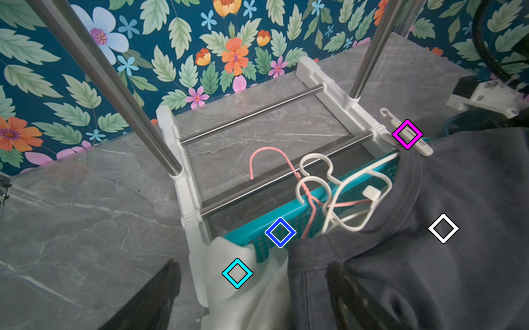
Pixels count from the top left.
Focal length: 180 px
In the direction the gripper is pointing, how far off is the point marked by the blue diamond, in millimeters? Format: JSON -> {"answer_mm": 113}
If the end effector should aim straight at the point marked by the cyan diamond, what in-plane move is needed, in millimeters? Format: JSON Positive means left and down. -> {"left_mm": 18, "down_mm": 87}
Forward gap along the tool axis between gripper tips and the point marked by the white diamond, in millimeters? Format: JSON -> {"answer_mm": 60}
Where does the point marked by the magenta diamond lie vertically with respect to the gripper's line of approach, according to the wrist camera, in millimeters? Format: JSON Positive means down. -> {"down_mm": -16}
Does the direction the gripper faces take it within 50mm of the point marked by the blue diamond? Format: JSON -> {"answer": false}
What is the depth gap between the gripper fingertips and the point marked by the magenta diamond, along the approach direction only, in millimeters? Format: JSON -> {"answer_mm": 164}
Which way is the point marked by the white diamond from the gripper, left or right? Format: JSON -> {"answer": "right"}
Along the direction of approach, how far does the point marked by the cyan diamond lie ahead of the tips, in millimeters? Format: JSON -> {"answer_mm": 58}
